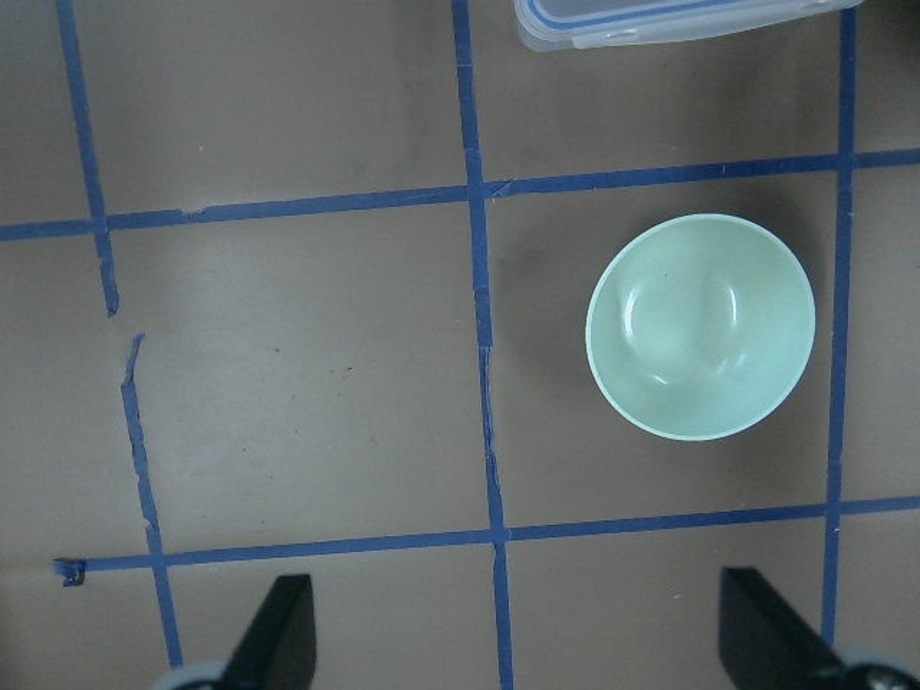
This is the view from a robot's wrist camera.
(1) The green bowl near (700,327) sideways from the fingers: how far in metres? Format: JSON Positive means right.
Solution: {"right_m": 0.144}
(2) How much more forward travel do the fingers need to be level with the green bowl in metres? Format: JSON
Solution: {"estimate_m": 0.287}
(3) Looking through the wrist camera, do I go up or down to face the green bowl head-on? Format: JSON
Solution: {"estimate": "up"}
